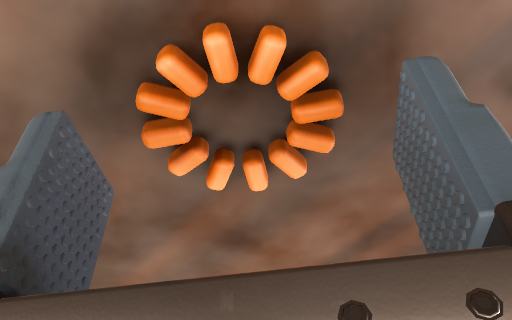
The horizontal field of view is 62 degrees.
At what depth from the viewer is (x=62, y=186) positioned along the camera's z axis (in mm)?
116

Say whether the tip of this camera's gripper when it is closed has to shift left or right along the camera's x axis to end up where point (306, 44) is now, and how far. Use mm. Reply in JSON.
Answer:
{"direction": "right", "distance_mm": 21}

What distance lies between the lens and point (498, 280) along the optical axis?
0.199 feet

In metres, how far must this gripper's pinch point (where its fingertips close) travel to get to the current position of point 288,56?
0.031

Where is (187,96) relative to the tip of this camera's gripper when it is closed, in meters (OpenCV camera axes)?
(-0.018, -0.013, 0.012)

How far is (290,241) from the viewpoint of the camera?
8.44 inches

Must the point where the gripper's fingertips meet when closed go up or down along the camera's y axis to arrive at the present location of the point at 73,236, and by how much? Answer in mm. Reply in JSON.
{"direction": "down", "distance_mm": 29}

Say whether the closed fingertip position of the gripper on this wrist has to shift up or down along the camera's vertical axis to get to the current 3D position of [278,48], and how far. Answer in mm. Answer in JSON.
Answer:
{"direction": "up", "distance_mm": 25}

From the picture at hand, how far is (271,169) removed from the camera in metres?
0.176

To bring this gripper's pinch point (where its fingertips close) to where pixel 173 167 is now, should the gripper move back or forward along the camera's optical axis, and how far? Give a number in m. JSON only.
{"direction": "forward", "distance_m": 0.028}

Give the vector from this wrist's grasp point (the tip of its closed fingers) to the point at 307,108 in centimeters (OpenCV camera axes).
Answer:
(2.2, -0.9, 1.1)

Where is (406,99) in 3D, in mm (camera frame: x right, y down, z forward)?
(41, -16, 114)

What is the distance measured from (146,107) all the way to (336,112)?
6.3cm

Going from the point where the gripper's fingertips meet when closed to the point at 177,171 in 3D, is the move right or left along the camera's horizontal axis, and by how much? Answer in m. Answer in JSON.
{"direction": "left", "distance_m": 0.025}

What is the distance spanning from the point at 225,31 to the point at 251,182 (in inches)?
2.50

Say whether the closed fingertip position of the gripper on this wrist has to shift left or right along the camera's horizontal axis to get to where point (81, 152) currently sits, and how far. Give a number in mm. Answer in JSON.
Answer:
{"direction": "left", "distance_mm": 48}

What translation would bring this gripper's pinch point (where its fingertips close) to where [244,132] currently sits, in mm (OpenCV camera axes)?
(1, -3, 30)

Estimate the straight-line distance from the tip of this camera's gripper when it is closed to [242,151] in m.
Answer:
0.037

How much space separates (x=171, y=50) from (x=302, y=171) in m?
0.067

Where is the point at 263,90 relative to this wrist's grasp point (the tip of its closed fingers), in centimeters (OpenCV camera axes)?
(0.8, -1.6, 1.6)
